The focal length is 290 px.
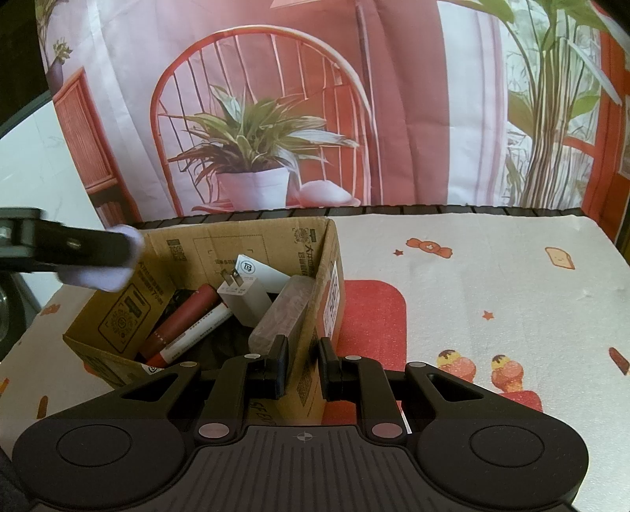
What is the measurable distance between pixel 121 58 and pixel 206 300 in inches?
20.15

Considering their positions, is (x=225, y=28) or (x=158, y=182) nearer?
(x=225, y=28)

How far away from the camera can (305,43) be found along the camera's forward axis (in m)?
0.320

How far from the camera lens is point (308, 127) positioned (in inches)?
16.30

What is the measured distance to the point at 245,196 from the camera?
1.735 ft

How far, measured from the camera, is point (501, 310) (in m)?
0.247

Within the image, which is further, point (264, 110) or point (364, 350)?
point (264, 110)

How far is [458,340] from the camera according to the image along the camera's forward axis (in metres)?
0.237

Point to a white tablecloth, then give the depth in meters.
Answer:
(472, 284), 0.285 meters

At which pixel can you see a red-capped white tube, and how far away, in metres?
(196,333), 0.268 metres

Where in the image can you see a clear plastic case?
(281, 319)

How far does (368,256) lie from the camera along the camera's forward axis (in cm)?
35.9

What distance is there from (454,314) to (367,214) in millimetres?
228

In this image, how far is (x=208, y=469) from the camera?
0.044 meters

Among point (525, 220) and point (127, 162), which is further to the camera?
point (127, 162)

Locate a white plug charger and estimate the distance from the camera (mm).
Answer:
(245, 299), 250 mm

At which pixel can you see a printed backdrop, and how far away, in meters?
[275, 118], 0.416 meters

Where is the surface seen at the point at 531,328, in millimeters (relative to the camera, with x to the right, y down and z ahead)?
(226, 51, 220)

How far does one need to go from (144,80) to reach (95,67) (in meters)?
0.157

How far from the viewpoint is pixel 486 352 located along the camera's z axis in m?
0.218

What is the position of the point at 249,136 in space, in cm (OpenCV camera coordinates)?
(-8.3, -23.0, 44.8)

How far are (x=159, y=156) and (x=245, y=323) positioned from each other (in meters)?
0.439

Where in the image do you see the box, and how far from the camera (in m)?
(117,311), 0.248 m
